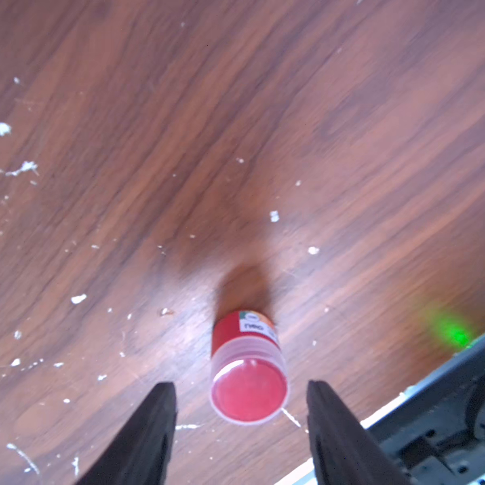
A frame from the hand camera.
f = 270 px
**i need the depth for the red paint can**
11.0 cm

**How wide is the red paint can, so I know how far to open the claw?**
3.1 cm

